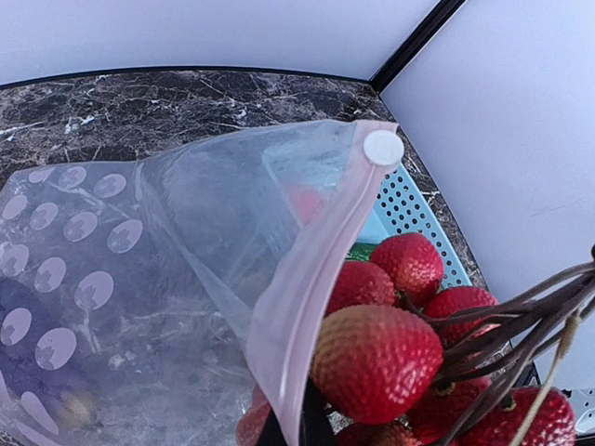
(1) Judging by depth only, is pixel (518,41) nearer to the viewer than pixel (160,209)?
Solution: No
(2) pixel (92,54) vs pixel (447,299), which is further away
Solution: Pixel (92,54) is further.
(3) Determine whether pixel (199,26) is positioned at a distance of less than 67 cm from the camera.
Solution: Yes
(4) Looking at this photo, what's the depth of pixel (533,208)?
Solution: The depth is 49.5 cm.
